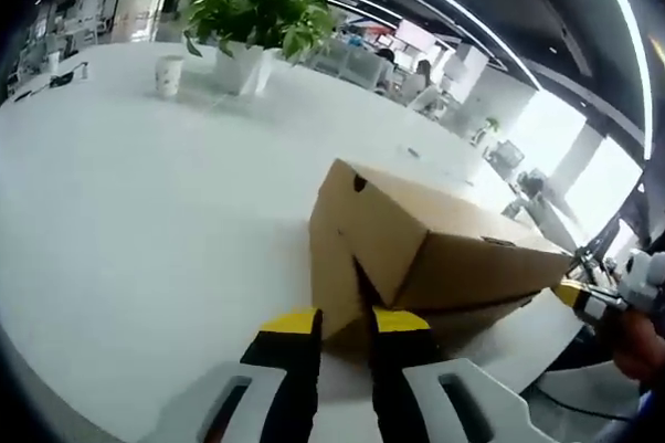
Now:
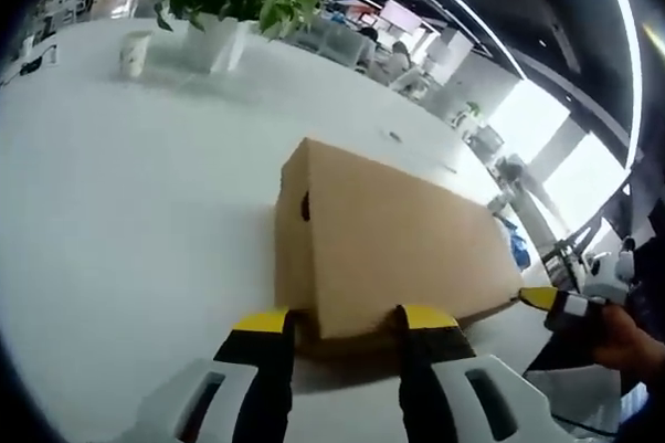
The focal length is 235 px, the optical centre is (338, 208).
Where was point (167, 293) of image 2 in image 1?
[206, 280]
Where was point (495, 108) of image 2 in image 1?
[514, 122]
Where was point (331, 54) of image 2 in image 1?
[351, 77]
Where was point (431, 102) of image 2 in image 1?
[451, 120]
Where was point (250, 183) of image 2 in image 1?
[282, 193]
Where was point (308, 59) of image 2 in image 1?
[330, 82]
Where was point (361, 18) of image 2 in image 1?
[378, 39]
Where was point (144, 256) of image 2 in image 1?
[186, 249]
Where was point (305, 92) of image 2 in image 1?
[328, 114]
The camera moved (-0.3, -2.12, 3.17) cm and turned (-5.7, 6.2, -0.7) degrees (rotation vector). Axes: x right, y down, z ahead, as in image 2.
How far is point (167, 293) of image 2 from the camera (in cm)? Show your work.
In image 1: (206, 280)
Lens distortion: too large to triangulate
Depth by eye ≈ 13.8 cm
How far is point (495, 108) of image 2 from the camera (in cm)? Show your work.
In image 1: (514, 122)
Lens distortion: too large to triangulate
Depth by eye ≈ 412.6 cm
